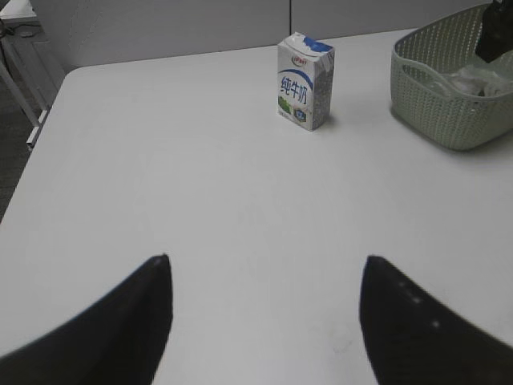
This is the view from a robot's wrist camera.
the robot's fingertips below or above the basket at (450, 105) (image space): Below.
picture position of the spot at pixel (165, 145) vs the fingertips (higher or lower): Higher.
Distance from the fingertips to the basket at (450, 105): 0.377 metres.
